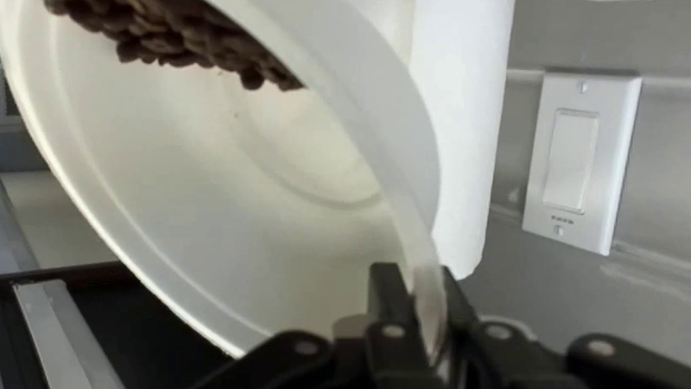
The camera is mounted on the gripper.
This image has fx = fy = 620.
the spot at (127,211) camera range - 8.7 in
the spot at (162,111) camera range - 8.8 in
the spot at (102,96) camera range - 8.2 in
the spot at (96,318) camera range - 37.3 in
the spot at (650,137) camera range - 15.8 in
